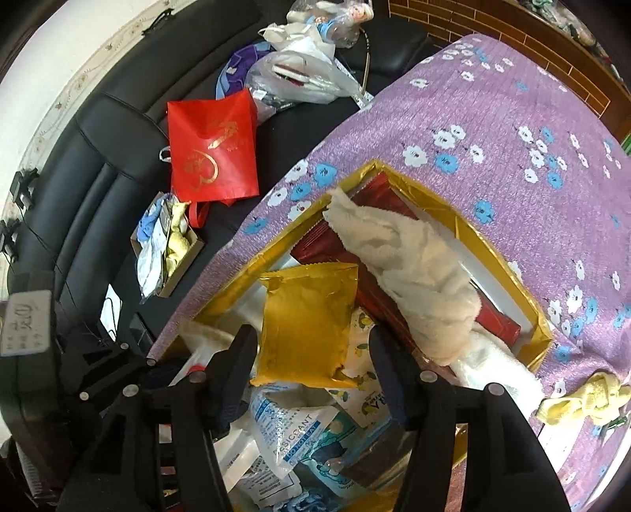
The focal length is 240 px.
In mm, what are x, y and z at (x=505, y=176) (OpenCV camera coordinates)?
(182, -85, 164)

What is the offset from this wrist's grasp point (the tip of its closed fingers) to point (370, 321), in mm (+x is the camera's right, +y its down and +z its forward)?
(34, -3, 14)

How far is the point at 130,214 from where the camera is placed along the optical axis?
0.66m

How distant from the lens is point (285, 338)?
127 mm

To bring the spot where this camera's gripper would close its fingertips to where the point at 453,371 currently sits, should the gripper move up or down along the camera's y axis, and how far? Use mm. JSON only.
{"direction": "down", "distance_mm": 23}

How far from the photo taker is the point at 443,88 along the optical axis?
0.19m

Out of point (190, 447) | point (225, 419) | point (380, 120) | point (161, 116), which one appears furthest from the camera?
point (161, 116)

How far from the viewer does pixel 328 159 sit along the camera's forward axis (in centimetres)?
19.9

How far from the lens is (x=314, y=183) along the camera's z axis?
196 millimetres

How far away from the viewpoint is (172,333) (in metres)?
0.20

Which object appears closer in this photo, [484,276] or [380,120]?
[484,276]

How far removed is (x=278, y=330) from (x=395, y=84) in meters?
0.28

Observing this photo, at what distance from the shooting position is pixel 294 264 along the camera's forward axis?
178 millimetres

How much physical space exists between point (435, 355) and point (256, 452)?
0.14 meters

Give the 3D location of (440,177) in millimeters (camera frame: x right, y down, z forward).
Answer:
(107, -75, 174)

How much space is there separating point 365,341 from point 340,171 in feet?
0.44

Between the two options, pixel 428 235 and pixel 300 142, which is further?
pixel 300 142

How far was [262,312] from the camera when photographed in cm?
17.7

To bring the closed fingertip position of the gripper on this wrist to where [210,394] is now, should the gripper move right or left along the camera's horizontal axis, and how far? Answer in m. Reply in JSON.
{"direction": "left", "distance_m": 0.036}

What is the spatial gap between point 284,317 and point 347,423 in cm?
8.6

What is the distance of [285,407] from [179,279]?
58.3 centimetres

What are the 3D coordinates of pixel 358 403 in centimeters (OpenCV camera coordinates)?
(2.9, 8.6, 13.4)

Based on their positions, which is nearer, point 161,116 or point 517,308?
point 517,308

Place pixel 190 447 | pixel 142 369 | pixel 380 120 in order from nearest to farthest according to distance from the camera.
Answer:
pixel 190 447 < pixel 142 369 < pixel 380 120

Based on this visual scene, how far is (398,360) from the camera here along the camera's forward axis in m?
0.09

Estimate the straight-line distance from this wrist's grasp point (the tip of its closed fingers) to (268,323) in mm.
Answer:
27

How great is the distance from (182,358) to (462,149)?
299mm
